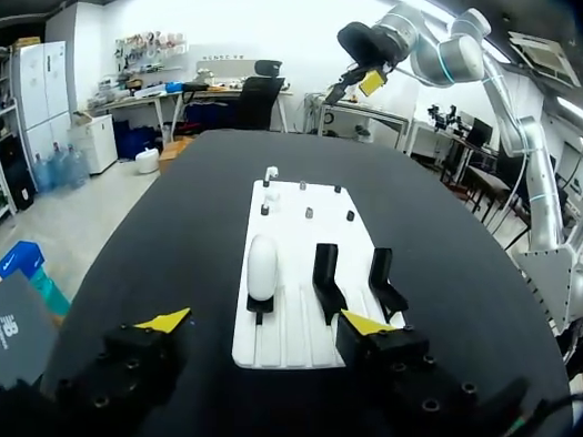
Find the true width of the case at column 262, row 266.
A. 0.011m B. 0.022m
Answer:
B.
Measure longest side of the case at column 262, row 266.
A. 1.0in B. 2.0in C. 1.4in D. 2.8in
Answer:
B.
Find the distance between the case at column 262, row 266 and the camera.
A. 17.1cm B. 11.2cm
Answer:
A.
